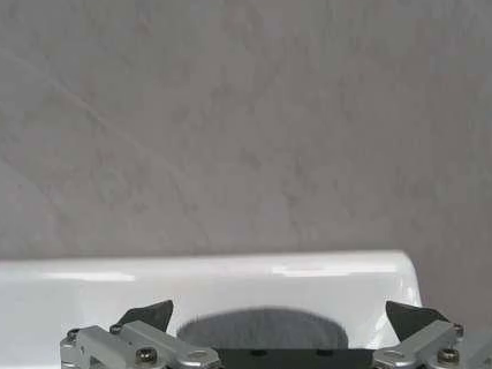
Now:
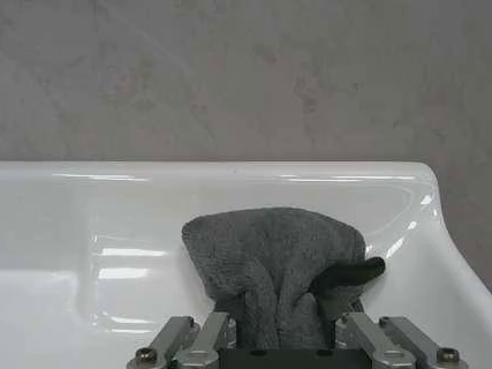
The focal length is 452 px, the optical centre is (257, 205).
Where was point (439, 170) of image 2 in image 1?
[417, 259]
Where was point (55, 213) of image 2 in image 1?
[55, 312]
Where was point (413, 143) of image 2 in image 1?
[391, 232]
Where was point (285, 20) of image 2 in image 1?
[268, 129]
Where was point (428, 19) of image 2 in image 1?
[398, 124]
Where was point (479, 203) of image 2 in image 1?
[457, 283]
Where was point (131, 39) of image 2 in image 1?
[127, 149]
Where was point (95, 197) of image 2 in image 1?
[93, 295]
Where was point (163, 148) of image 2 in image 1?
[157, 244]
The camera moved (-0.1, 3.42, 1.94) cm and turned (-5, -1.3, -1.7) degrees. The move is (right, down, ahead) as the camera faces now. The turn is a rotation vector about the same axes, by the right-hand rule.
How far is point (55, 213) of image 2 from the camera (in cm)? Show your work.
In image 1: (55, 312)
Lens distortion: small
Without the rotation = (55, 312) rotated by (5, 1.3, 1.7) degrees = (68, 265)
Disparity in y = 265 - 213 = 52 px
Pixels from centre = 265 - 205 = 60 px
Depth = (focal length * move down - pixels from centre * move ahead) / disparity = (452 * 3.42 - 60 * 1.94) / 52 = (1545.84 - 116.4) / 52 = 1429.44 / 52 = 27.5 cm
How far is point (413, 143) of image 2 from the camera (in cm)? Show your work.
In image 1: (391, 232)
Lens distortion: small
Without the rotation = (391, 232) rotated by (5, 1.3, 1.7) degrees = (402, 197)
Disparity in y = 197 - 143 = 54 px
Pixels from centre = 197 - 205 = -8 px
Depth = (focal length * move down - pixels from centre * move ahead) / disparity = (452 * 3.42 - (-8) * 1.94) / 54 = (1545.84 - (-15.52)) / 54 = 1561.36 / 54 = 28.9 cm
